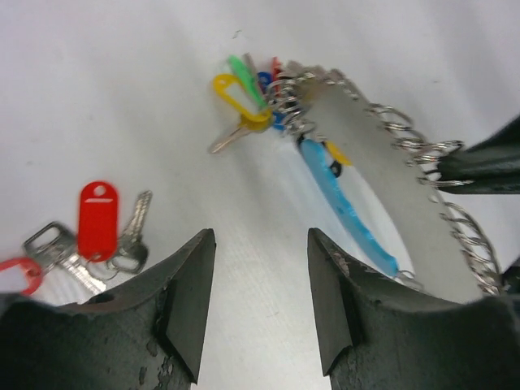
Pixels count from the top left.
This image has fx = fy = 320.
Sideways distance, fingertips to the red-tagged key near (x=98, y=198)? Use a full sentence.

To line the gripper up with the red-tagged key near (x=98, y=198), it needs to move 9.9 cm left.

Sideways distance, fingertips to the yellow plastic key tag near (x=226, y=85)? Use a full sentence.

To line the gripper up with the yellow plastic key tag near (x=226, y=85), it needs to move 2.5 cm left.

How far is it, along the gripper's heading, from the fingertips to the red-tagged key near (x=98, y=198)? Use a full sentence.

Projected onto the approach axis, the distance from the fingertips to the red-tagged key near (x=98, y=198) comes to 4.1 cm.

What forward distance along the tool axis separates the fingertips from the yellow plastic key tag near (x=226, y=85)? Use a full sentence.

In the gripper's forward direction, the gap from the tips to the yellow plastic key tag near (x=226, y=85) measures 13.0 cm.

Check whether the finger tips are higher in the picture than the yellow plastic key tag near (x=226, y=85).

No.

